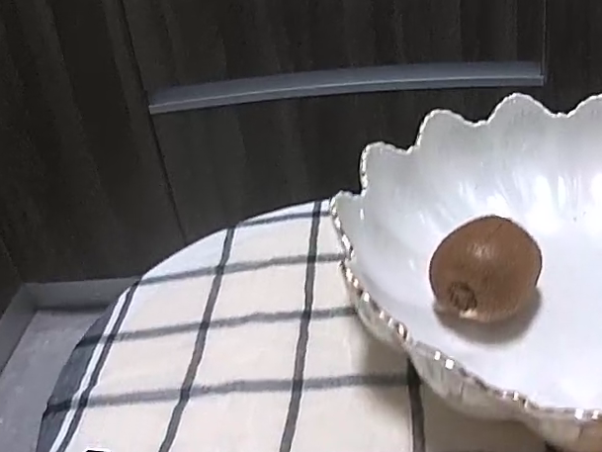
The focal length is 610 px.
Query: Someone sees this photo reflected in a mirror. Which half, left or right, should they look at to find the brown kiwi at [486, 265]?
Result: left
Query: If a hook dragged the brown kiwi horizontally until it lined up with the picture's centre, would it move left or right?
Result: left
